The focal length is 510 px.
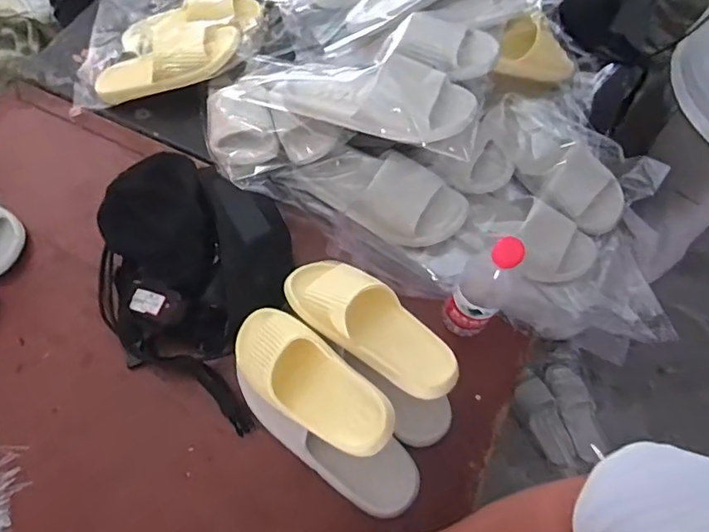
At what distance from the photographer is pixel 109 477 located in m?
0.651

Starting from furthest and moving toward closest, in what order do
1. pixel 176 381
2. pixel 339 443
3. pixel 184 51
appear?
1. pixel 184 51
2. pixel 176 381
3. pixel 339 443

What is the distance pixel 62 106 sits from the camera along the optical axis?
0.898m

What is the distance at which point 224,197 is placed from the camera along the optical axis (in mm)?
746

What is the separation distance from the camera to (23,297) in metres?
0.759

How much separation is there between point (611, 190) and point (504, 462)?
0.947 m

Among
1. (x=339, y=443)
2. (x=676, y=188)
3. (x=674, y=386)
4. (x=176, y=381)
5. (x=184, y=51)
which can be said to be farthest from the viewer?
(x=674, y=386)

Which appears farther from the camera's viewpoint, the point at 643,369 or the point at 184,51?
the point at 643,369

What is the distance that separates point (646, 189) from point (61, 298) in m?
0.891

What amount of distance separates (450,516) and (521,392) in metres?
0.915

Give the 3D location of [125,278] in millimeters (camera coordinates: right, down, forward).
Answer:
(-342, 19, 751)

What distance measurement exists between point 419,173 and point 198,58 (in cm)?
40.4

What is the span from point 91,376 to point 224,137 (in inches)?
15.99

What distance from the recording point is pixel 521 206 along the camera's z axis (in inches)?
30.12

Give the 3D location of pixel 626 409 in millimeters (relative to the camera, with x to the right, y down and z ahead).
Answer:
(816, 431, 1581)

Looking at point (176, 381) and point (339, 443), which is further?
point (176, 381)

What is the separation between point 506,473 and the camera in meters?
1.470

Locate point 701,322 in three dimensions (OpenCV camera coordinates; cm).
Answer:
(109.2, 17.6, 166.4)

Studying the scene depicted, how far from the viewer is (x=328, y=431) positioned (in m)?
0.584

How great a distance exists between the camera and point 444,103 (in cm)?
70.3

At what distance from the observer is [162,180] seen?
691 mm

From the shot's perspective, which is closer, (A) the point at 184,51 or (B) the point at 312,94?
(B) the point at 312,94
